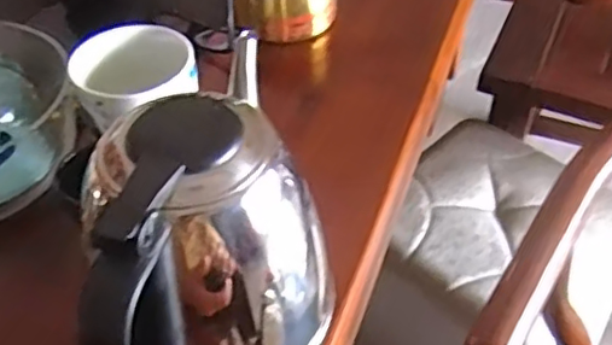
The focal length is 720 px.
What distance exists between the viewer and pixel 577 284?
1122 mm

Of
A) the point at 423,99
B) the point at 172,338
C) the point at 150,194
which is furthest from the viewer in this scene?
the point at 423,99

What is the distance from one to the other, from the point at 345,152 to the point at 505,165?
0.587m

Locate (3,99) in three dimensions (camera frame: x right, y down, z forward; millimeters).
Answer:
(-214, -52, 505)

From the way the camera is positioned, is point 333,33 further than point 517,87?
No

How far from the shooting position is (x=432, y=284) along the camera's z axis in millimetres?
931

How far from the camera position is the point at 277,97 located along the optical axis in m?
0.587

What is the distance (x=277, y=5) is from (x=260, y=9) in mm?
16

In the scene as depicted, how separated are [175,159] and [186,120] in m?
0.029

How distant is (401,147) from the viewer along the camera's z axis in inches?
21.13

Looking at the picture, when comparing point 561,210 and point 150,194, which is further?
point 561,210

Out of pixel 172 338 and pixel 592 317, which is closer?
pixel 172 338

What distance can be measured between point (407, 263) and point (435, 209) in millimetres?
94

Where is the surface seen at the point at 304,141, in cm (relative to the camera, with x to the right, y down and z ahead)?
(-0.1, -2.3, 54.5)

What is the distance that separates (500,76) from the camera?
1126 mm

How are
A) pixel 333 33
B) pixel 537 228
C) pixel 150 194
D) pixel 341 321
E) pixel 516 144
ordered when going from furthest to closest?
1. pixel 516 144
2. pixel 333 33
3. pixel 537 228
4. pixel 341 321
5. pixel 150 194

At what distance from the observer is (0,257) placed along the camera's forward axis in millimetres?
460

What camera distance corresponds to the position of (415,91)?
1.916 ft

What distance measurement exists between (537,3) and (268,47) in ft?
2.191

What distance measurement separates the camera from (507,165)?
1.056 meters

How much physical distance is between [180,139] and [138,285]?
0.070 meters

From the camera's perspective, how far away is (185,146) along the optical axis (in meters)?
0.318

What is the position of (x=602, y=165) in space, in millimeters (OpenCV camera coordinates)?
(215, -5, 519)
